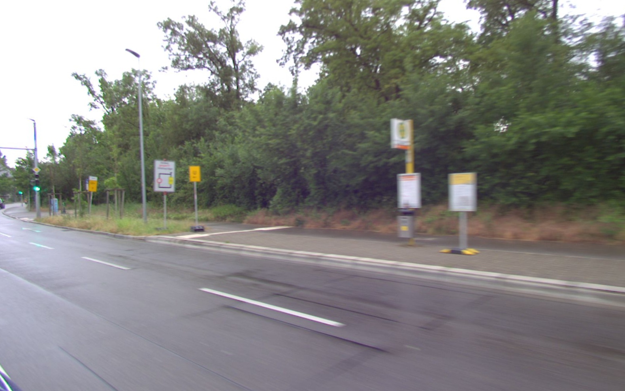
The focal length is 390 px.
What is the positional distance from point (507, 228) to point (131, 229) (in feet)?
48.9

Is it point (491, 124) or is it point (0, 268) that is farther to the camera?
point (491, 124)

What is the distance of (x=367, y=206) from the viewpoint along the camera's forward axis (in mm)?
17482

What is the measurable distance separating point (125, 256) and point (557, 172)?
13304mm

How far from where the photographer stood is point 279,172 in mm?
19537

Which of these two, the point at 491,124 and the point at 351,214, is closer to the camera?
the point at 491,124

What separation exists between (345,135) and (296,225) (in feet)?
15.2

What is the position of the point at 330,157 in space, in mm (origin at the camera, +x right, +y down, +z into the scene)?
(891, -1817, 19337)

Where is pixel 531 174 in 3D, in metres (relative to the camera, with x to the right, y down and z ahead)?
(7.06, -0.67, 12.51)

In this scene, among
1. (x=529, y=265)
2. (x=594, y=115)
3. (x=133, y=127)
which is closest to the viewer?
(x=529, y=265)

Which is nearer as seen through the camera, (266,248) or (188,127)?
(266,248)

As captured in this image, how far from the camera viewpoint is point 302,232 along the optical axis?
15380 millimetres

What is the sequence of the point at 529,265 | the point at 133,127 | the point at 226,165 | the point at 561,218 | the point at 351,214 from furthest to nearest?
1. the point at 133,127
2. the point at 226,165
3. the point at 351,214
4. the point at 561,218
5. the point at 529,265

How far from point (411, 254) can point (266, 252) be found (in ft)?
12.3

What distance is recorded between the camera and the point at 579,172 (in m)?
12.0

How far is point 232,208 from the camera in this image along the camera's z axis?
79.0 ft

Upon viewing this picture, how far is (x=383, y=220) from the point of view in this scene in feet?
51.9

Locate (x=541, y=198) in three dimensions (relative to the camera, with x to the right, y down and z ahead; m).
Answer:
(7.68, 0.09, 13.03)

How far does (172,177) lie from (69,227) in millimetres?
10414

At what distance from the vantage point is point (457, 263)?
7627mm

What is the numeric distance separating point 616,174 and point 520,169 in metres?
2.56

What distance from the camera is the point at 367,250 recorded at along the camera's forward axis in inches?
377

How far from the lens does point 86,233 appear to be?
19675mm
